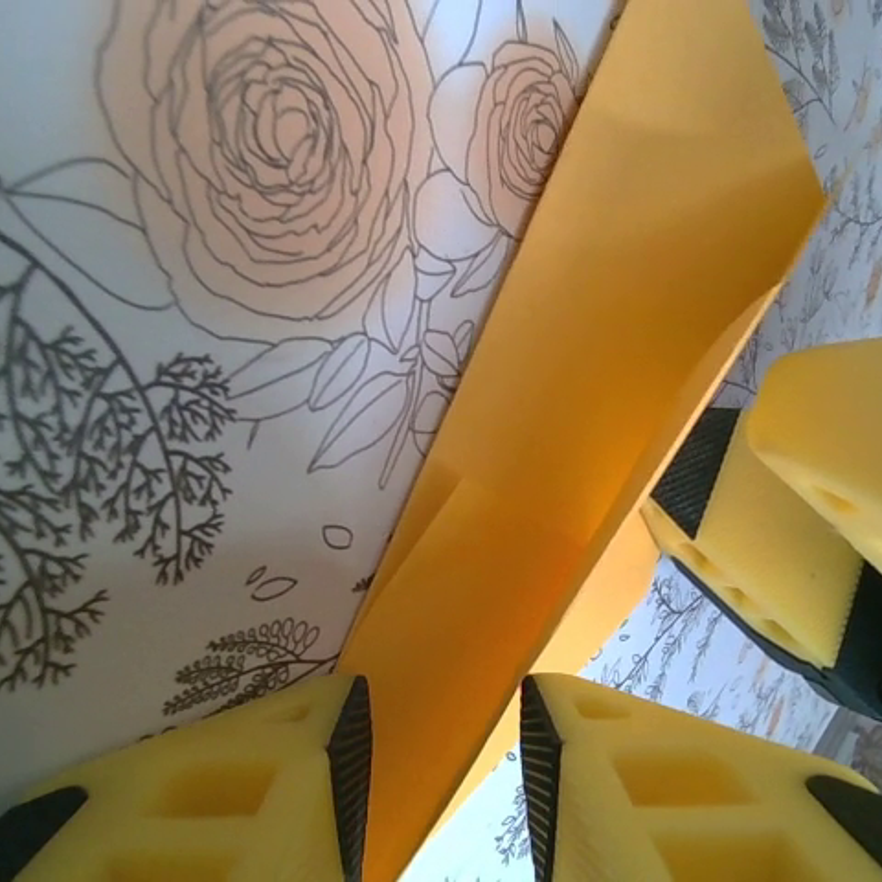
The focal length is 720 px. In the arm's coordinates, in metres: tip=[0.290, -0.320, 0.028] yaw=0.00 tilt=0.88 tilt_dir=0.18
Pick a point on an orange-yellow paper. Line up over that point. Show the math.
Orange-yellow paper: at (677, 212)
Where the gripper would land: (397, 678)
Offset right in the image ~ 0.059 m
Offset up in the image ~ 0.060 m
Image right, in the arm's axes = (cos(yaw), sin(yaw)) = (cos(0.00), sin(0.00)) = (1.000, 0.000)
Image up, in the arm's axes = (-sin(yaw), cos(yaw)) = (0.000, 1.000)
Move = offset right * image right + offset up * image up = 0.059 * (1.000, 0.000) + 0.060 * (0.000, 1.000) = (0.059, 0.060) m
New position = tip + move = (0.290, -0.320) + (0.059, 0.060) = (0.349, -0.260) m
Distance to move = sqrt(0.059**2 + 0.060**2) = 0.084 m
Lined up already (within 0.02 m)? 0.084 >= 0.02, so no
